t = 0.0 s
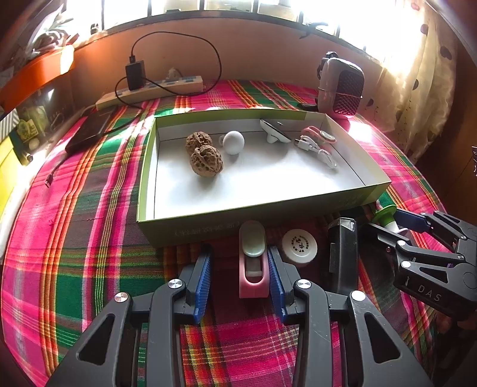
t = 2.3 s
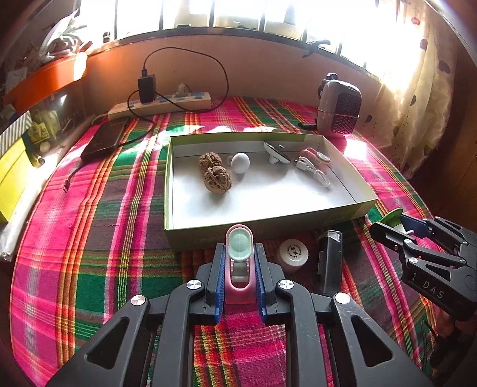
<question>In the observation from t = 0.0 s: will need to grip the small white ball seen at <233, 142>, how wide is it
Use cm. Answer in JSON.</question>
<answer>{"result_cm": 2.5}</answer>
